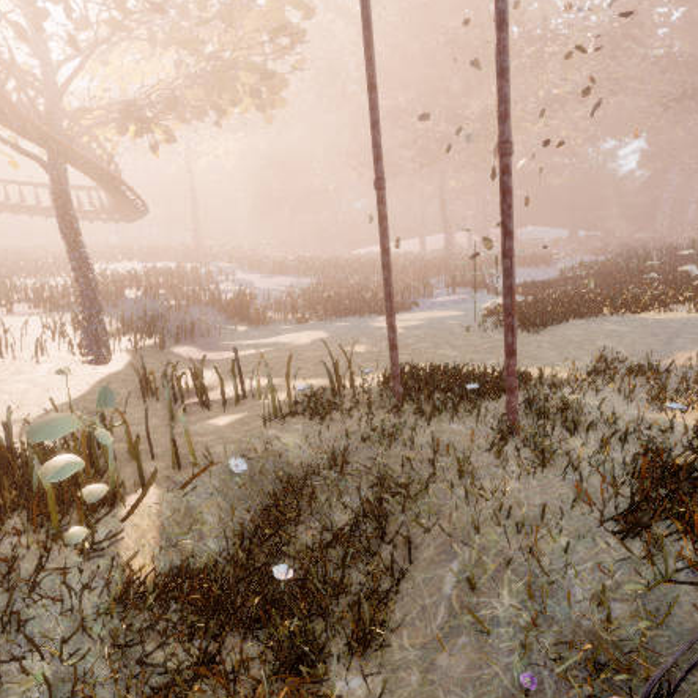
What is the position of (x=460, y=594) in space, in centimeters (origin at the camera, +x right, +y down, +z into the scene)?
(108, 244, 492)

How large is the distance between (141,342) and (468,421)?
45.0ft

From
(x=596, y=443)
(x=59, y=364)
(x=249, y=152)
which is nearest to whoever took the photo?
(x=596, y=443)

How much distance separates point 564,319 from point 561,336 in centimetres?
199

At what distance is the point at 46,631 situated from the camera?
13.8 ft

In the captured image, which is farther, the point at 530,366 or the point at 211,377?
the point at 211,377

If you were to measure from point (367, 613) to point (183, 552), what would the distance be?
7.17 feet

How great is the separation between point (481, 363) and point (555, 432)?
198 inches

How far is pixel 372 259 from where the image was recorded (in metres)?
48.0

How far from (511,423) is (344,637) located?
3.61 m

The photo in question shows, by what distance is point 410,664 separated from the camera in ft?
15.0

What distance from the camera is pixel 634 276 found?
82.3ft

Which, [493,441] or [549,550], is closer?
[549,550]

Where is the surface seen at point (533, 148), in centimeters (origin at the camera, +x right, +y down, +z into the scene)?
(2651, -2896, 8015)

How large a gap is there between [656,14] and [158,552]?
3105 inches

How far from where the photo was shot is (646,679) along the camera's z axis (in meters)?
3.90

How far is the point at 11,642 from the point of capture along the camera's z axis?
392 centimetres

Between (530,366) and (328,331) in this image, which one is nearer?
(530,366)

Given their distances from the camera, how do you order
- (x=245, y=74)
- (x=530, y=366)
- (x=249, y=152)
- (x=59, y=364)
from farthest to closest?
(x=249, y=152), (x=245, y=74), (x=59, y=364), (x=530, y=366)

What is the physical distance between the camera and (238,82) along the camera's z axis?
18331 millimetres

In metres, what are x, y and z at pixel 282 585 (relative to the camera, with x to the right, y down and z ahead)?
(-0.78, 2.76, 5.61)

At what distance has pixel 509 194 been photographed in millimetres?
6877

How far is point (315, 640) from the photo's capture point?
4.71 m
